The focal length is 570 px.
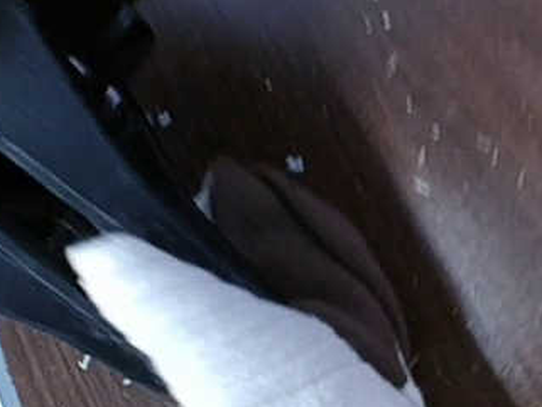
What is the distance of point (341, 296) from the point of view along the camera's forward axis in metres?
0.117

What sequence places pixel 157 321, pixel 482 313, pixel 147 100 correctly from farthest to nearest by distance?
pixel 147 100
pixel 482 313
pixel 157 321

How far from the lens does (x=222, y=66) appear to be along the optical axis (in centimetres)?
16.1

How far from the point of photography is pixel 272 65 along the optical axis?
0.495ft

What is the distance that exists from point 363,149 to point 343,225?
0.019 m

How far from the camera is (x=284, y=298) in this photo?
0.114 m

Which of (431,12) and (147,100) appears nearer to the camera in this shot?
(431,12)

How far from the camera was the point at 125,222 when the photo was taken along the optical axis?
0.100m

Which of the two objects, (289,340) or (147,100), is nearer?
(289,340)

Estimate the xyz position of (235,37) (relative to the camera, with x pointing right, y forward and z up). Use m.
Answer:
(-0.011, 0.160, 0.047)

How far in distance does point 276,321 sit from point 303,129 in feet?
0.197

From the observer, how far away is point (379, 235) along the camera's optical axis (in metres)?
0.128

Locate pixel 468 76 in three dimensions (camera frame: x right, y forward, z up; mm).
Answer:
(43, 120, 29)

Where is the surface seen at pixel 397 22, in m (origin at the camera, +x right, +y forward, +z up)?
(0.029, 0.131, 0.044)

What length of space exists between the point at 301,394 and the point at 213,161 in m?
0.081

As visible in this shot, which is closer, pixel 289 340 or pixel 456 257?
pixel 289 340

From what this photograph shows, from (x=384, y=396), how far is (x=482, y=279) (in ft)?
0.112

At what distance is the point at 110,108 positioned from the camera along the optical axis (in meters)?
0.100

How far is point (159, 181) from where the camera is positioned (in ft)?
0.342

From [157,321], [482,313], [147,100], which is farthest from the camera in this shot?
[147,100]

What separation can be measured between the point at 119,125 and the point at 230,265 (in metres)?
0.032

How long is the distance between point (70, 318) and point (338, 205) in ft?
0.218

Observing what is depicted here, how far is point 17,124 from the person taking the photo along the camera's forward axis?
0.311 feet
